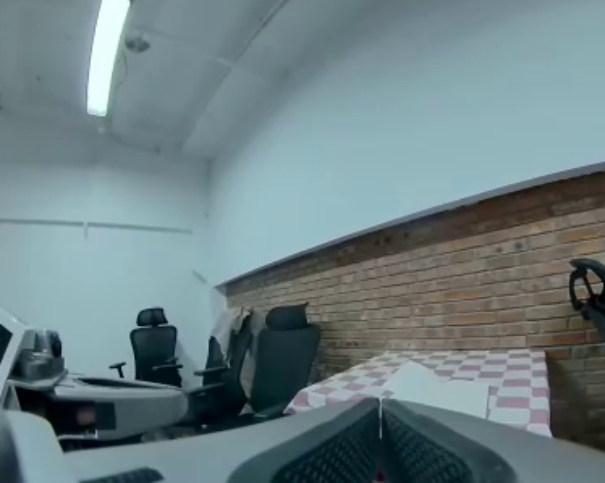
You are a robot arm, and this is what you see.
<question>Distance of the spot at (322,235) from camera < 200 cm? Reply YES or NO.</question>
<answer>YES</answer>
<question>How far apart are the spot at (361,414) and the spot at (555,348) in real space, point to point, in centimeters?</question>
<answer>About 109.5 cm</answer>
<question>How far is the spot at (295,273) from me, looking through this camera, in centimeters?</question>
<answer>About 194.5 cm</answer>
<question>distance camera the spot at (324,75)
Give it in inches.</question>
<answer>About 67.9 in</answer>
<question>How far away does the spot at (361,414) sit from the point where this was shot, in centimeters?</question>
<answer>About 8.2 cm</answer>
